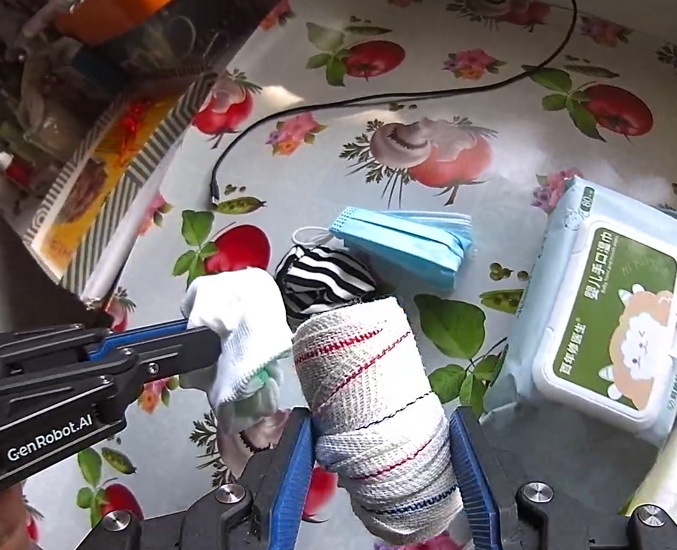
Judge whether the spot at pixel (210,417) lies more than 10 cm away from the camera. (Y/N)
Y
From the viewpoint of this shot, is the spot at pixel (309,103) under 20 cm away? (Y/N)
N
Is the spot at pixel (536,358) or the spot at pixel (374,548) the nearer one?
The closer one is the spot at pixel (536,358).
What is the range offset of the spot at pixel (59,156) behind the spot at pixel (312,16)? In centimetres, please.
About 14.2 cm.
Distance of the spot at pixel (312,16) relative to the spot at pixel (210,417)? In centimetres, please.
roughly 42.6 cm
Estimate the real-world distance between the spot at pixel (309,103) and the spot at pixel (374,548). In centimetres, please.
About 38.0 cm apart.
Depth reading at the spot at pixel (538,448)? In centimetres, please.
About 15.0 cm from the camera.
